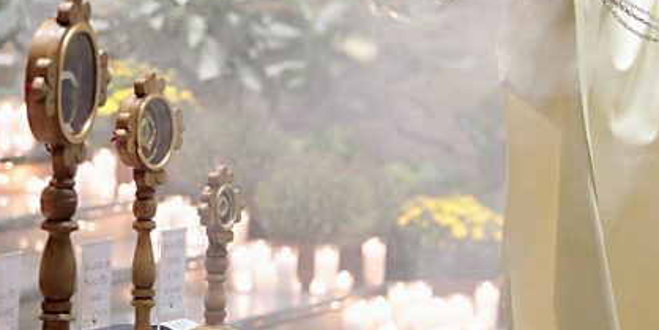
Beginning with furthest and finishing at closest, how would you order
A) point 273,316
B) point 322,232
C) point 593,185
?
1. point 322,232
2. point 273,316
3. point 593,185

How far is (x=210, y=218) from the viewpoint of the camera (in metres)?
3.40

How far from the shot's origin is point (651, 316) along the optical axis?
3.79m

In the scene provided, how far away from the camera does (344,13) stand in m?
10.3

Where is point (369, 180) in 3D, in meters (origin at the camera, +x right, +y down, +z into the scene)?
(0.23, 0.09, 9.95)

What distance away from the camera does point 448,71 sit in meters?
10.4

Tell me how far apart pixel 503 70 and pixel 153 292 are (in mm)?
955

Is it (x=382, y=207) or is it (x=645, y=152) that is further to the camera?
(x=382, y=207)

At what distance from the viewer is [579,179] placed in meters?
3.58

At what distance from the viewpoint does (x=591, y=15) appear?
12.4ft

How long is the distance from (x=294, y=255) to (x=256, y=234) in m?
0.92

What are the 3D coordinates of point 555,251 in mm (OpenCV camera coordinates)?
(474, 182, 3659)

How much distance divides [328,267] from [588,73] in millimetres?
4968

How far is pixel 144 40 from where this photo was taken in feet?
32.5

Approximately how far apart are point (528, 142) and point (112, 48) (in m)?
6.32

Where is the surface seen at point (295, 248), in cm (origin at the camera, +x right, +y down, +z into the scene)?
(-18, 44, 928)

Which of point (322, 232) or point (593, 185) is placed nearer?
point (593, 185)

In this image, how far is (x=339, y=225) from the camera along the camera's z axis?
9631 mm

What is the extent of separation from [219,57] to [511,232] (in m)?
6.32

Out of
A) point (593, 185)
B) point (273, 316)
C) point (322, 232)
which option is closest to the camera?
point (593, 185)

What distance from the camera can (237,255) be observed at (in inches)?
338

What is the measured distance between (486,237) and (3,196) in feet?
9.88

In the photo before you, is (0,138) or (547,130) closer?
(547,130)
